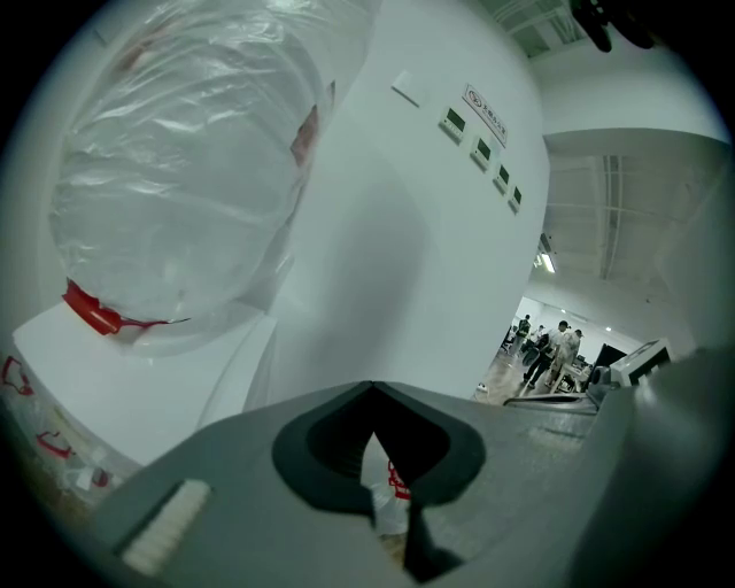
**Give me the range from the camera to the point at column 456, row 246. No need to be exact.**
42 centimeters

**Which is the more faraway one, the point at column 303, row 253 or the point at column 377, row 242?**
the point at column 377, row 242

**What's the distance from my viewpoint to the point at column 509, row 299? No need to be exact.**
62 centimeters

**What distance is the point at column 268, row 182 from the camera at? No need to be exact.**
13 centimeters

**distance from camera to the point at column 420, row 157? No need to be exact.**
32 centimeters

